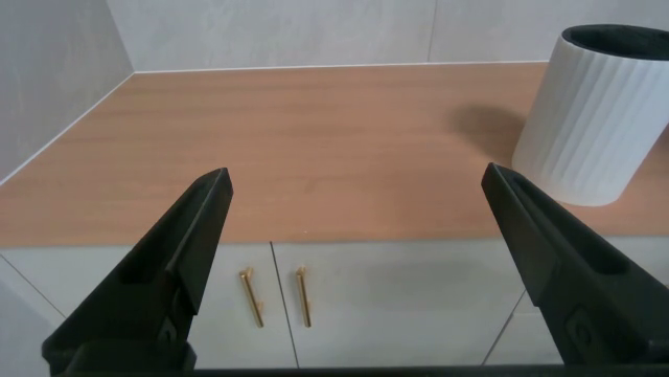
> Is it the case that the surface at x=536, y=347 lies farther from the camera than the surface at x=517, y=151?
Yes.
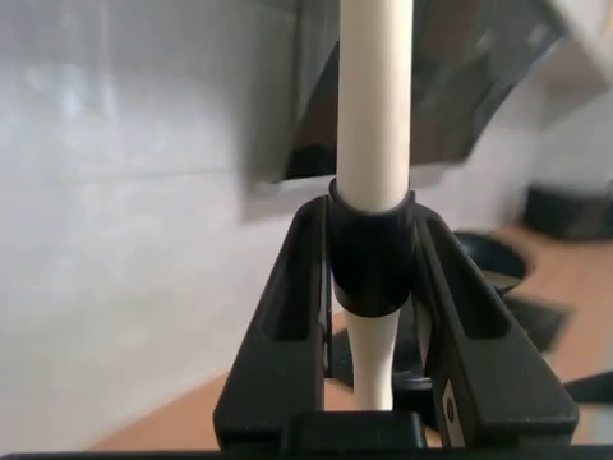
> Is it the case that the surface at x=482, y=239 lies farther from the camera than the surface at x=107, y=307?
Yes.
